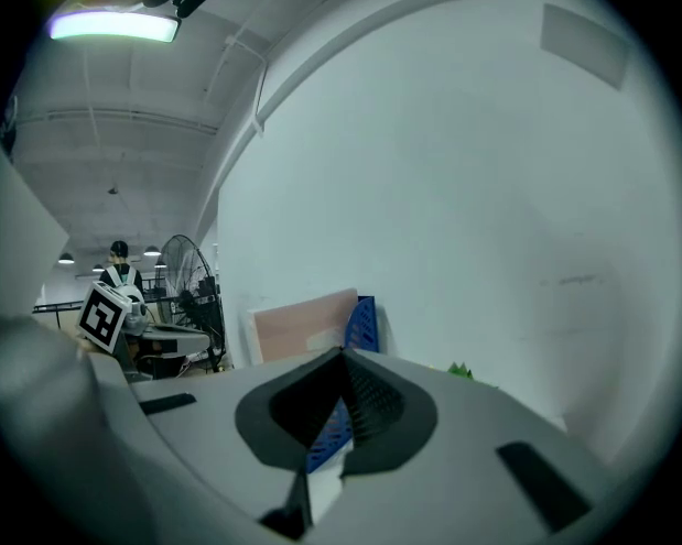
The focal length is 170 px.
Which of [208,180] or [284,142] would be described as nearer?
[284,142]

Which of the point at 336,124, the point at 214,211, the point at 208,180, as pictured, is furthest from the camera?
the point at 214,211

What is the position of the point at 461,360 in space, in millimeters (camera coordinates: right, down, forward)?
(236, 175, 264)

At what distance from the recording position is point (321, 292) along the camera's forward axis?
19.74 inches

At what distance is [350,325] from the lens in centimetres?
31.2

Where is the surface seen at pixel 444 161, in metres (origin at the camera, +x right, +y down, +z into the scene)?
(0.210, -0.225, 0.267)

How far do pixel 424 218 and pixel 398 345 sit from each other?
0.920 ft

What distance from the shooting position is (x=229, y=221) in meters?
1.079

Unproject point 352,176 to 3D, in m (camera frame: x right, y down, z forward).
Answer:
(0.029, -0.256, 0.406)

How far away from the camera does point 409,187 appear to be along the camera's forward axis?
0.319 m

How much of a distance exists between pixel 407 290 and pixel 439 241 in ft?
0.388

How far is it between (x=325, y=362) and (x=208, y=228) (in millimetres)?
3100

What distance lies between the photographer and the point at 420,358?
0.317m

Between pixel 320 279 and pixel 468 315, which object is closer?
pixel 468 315

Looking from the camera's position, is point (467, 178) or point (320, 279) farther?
point (320, 279)

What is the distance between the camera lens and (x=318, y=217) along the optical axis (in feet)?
1.604

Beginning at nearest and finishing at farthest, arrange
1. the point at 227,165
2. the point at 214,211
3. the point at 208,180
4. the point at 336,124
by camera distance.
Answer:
1. the point at 336,124
2. the point at 227,165
3. the point at 208,180
4. the point at 214,211

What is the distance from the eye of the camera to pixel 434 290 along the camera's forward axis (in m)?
0.302

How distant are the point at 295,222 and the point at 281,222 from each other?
0.097 m

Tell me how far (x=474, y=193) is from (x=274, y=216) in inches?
26.49

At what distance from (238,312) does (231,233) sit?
1.806 ft

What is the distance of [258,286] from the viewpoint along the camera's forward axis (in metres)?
0.782

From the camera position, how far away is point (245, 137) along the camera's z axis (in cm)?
83.9
